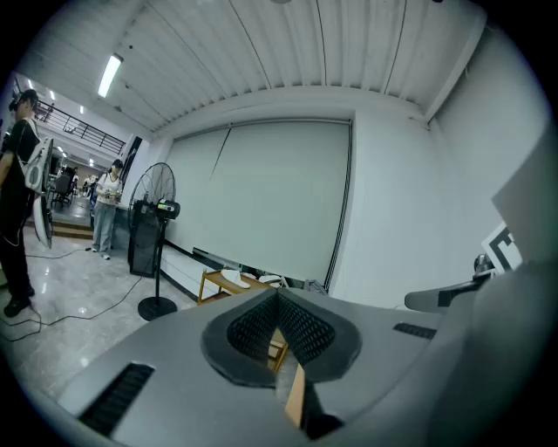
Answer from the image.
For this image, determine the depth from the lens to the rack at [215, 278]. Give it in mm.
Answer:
Approximately 819 mm
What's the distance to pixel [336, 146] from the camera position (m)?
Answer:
Approximately 1.310 m
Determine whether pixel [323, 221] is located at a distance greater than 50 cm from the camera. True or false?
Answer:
True
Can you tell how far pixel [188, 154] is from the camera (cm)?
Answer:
Approximately 201.3 cm
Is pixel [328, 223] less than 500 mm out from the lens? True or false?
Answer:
False
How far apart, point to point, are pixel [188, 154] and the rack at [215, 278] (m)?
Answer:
Approximately 2.396 m
